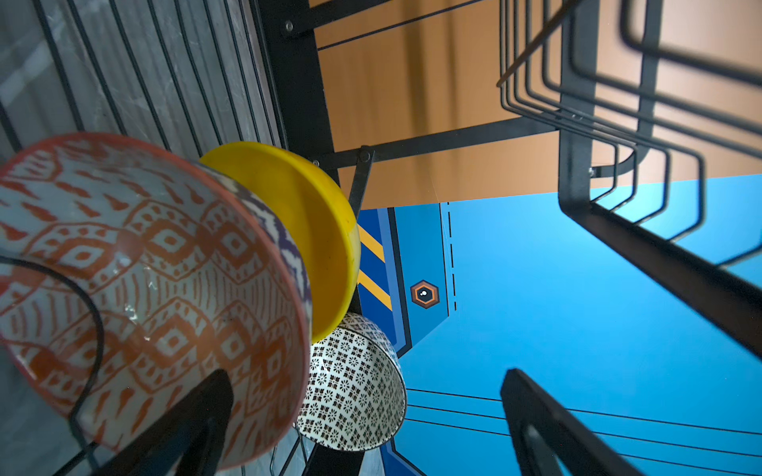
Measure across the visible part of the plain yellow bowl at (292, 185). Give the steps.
True size ≈ 8.8 cm
Edges: (250, 142), (349, 302)
Size in the image = √((349 - 250)² + (302 - 142)²) = 188 px
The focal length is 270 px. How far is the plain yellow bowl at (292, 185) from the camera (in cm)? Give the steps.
Distance from the camera = focal length · true size / size in the image = 270 · 8.8 / 188 = 12.6 cm
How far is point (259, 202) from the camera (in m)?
0.085
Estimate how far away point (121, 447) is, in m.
0.106
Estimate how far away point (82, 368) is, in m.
0.110
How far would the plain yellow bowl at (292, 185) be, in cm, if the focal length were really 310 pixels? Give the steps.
Distance from the camera = focal length · true size / size in the image = 310 · 8.8 / 188 = 14.5 cm
